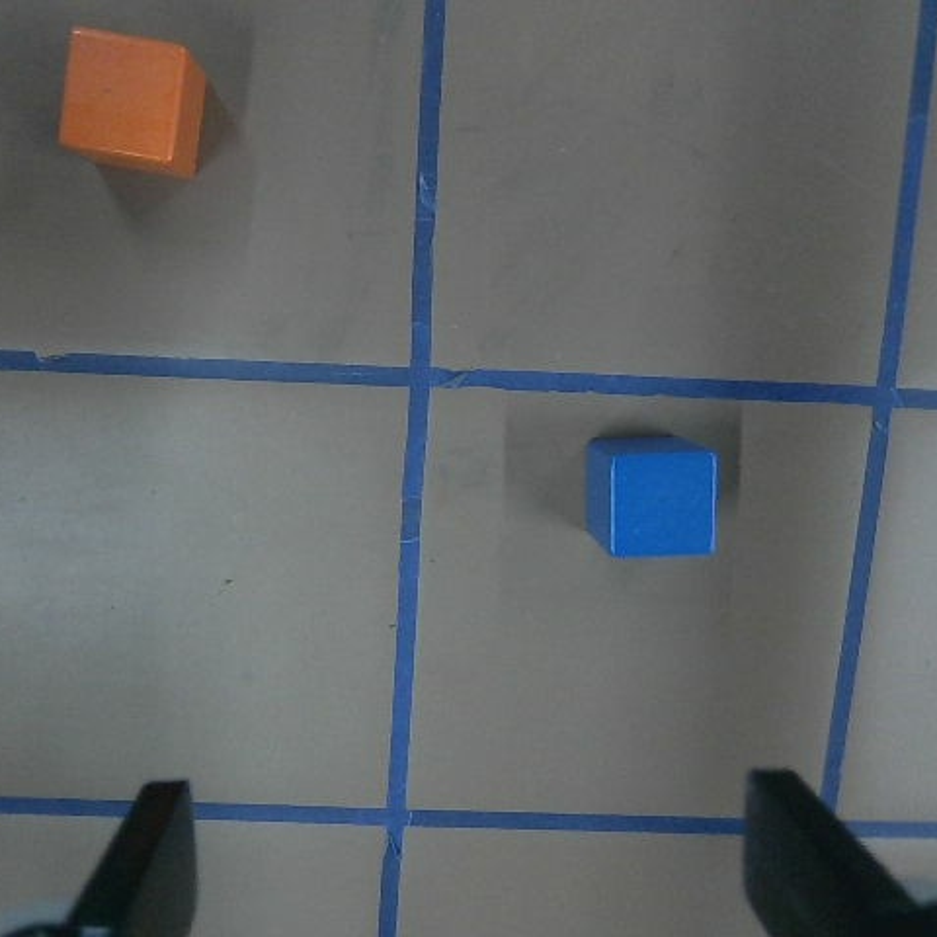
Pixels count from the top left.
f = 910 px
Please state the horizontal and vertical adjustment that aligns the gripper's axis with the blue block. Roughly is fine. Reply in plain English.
Just 4 in to the right and 1 in up.
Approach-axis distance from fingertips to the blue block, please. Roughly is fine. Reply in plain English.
10 in ahead.
